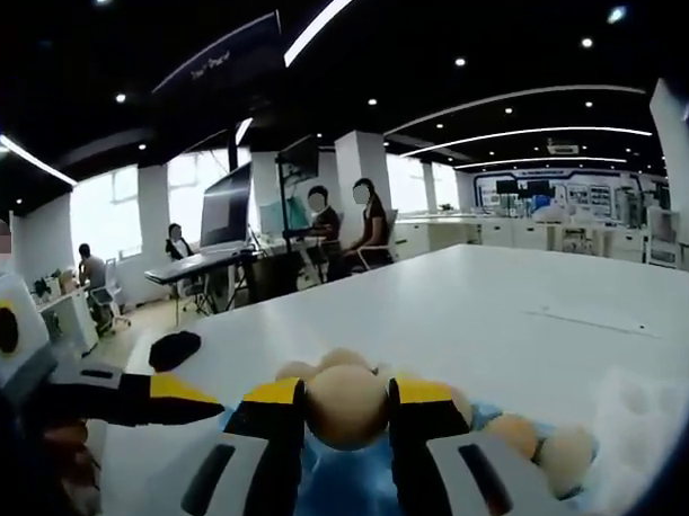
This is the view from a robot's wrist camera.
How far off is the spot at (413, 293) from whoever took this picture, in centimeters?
47.6 cm
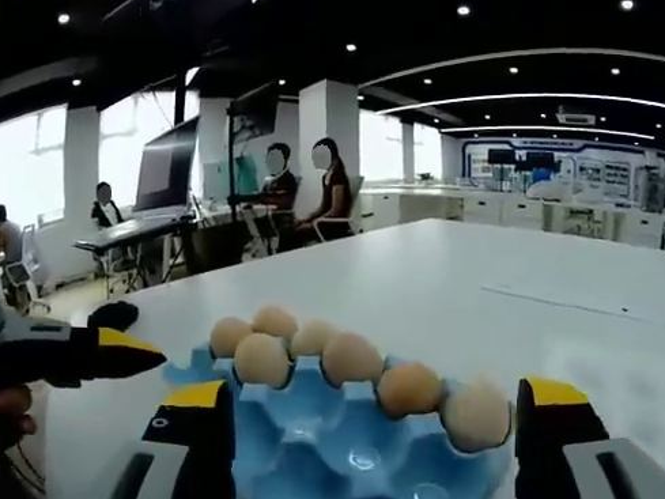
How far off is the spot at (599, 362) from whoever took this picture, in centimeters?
14.0 cm
